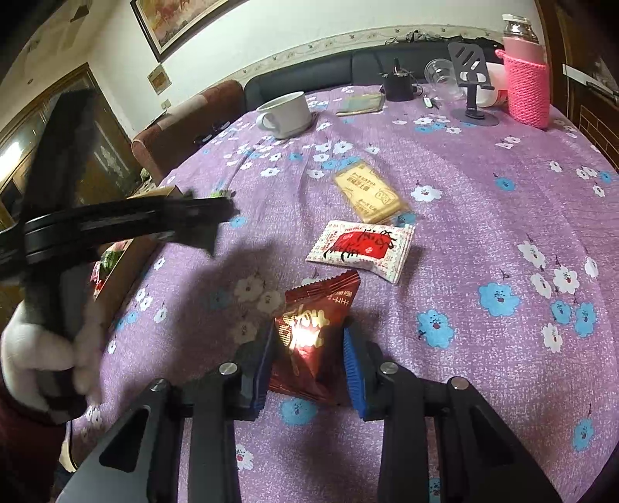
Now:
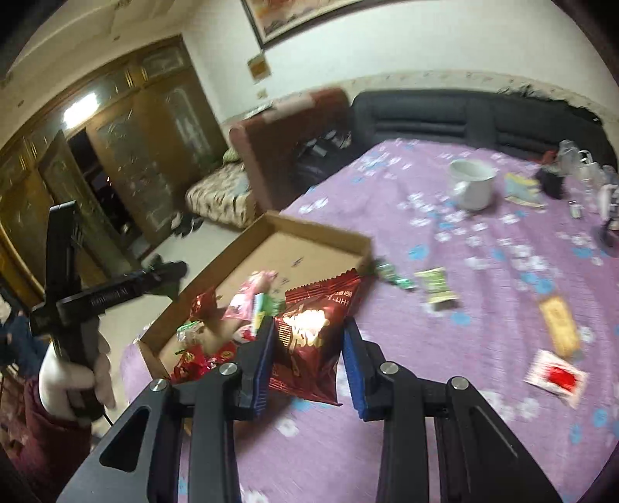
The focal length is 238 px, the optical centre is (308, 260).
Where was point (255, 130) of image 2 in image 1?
[153, 139]
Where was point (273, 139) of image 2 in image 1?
[171, 144]
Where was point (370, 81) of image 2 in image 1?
[260, 66]
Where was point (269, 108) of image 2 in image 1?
[163, 115]
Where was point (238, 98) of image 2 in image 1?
[145, 114]
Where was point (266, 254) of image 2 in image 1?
hidden
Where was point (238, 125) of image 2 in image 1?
[138, 138]
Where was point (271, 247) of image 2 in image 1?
hidden
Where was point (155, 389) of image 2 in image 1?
on the gripper
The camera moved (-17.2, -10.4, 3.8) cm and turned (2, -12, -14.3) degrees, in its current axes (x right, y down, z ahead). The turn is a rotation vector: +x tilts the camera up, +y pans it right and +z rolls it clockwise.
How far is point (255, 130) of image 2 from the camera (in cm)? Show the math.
In image 1: (153, 139)
Lens distortion: too large to triangulate
Depth by eye ~ 114.8 cm
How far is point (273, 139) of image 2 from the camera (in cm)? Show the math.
In image 1: (171, 144)
Lens distortion: too large to triangulate
Depth by eye ~ 125.0 cm
